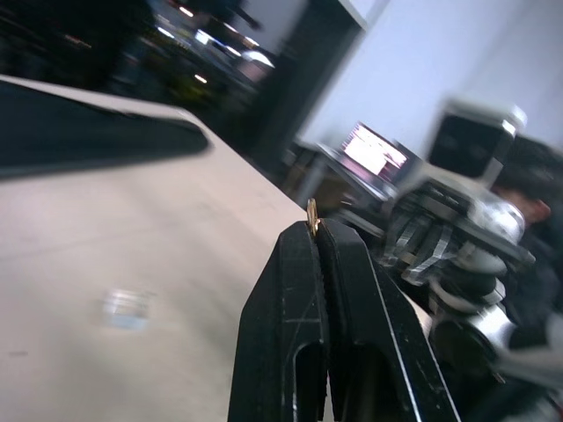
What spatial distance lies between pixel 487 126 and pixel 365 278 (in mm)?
170

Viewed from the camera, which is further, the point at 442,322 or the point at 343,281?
the point at 442,322

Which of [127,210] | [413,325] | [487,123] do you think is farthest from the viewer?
[127,210]

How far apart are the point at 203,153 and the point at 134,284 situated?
455 millimetres

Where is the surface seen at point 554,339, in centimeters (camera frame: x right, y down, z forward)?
(27.3, 13.0, 34.2)

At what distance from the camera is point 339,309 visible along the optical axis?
6.2cm

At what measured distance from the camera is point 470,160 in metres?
0.207

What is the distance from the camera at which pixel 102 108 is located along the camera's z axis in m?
0.588

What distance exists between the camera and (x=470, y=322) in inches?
13.20

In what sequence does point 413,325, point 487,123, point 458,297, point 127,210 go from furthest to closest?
point 127,210 > point 458,297 > point 487,123 > point 413,325

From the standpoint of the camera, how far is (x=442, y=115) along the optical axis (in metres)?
0.205

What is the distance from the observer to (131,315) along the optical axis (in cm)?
31.7

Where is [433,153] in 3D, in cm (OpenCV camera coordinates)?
(9.6, -3.7, 21.9)

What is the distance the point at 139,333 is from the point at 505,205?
305mm

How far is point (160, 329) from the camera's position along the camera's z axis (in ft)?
1.056

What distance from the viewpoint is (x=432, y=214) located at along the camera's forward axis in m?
0.201

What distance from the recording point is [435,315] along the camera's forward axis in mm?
364

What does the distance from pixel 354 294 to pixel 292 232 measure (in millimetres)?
27

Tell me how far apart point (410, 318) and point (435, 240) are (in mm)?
155

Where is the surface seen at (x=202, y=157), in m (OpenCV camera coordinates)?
(-0.169, -0.114, 0.741)

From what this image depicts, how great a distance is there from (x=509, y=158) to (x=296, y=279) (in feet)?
0.750

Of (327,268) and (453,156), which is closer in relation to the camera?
(327,268)

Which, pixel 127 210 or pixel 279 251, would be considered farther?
pixel 127 210
